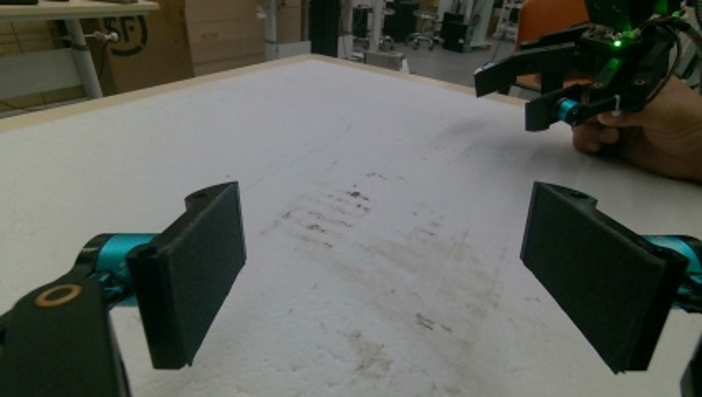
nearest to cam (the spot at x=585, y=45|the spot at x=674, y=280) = the spot at x=674, y=280
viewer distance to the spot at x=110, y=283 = 7.2 centimetres
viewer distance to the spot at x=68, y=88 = 148.7 centimetres
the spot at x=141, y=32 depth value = 191.8 centimetres
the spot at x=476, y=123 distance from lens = 38.4 centimetres
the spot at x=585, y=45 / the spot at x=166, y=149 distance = 33.5 centimetres
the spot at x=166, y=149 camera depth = 27.3 centimetres
